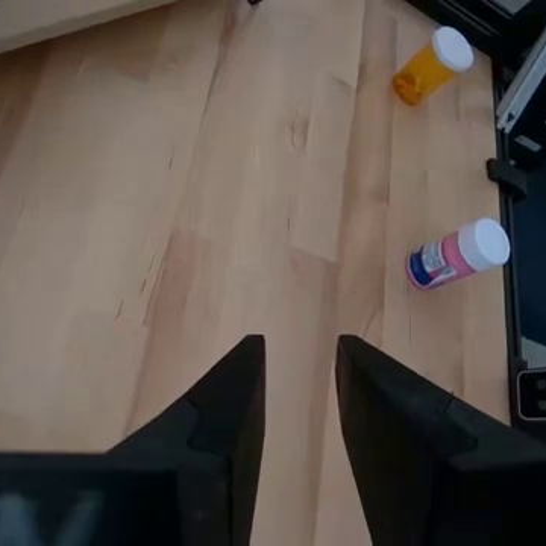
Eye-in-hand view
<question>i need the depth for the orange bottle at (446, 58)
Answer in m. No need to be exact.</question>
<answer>That's 0.45 metres.</answer>
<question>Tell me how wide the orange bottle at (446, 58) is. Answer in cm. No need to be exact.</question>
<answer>roughly 4 centimetres</answer>
